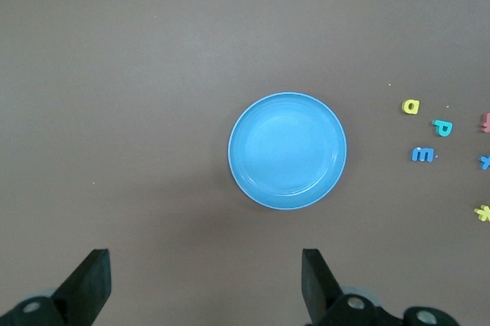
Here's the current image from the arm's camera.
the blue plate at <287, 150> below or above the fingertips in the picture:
Above.
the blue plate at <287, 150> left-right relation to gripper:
Right.
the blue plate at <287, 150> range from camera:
556mm.
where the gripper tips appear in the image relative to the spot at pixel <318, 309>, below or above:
Above.
